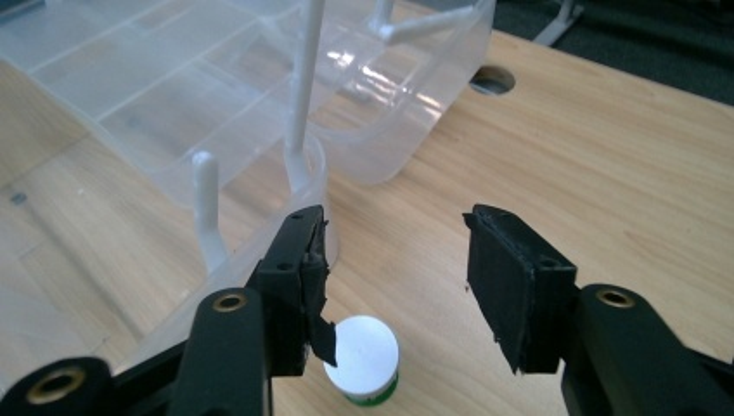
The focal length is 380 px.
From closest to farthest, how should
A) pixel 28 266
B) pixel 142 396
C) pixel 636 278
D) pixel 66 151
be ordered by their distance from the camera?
pixel 142 396
pixel 636 278
pixel 28 266
pixel 66 151

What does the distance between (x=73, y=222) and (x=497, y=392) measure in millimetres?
363

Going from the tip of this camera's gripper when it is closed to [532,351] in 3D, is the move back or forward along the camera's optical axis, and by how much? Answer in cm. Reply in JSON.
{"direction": "back", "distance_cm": 3.9}

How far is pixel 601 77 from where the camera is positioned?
1.262 feet

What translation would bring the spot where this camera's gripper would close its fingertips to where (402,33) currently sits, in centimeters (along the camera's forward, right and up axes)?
(9.4, 1.1, 10.2)

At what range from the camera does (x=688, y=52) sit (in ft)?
4.525

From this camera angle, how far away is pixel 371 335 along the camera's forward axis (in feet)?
0.658

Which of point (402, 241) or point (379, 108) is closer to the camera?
point (402, 241)

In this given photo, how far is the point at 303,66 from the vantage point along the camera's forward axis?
0.170 m

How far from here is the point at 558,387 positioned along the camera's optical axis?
228mm

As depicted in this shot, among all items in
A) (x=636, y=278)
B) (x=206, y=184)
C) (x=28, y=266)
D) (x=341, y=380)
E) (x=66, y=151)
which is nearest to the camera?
(x=206, y=184)

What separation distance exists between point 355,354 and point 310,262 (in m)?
0.133

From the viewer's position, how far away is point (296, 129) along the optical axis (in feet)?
0.618

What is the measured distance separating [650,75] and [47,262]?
1718 millimetres

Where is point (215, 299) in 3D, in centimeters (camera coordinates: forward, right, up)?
(6.9, -2.8, -1.7)

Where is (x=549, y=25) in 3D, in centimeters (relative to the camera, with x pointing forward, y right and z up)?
(148.3, 72.7, 72.4)

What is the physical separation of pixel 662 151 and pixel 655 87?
89mm

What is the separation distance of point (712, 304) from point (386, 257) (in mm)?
220

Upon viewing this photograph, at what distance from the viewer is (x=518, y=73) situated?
0.397 m

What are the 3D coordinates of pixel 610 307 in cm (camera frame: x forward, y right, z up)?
(6.4, 4.2, -1.7)

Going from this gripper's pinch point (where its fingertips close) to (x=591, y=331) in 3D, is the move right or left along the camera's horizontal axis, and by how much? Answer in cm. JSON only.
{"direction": "right", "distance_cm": 2.8}

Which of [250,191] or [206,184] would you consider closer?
[206,184]

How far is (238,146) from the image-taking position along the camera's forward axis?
0.178 metres

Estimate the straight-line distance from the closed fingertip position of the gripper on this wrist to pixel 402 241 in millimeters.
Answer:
181

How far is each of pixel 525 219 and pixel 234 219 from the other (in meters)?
0.236

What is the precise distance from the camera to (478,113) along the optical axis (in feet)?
1.201

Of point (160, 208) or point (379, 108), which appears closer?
point (160, 208)
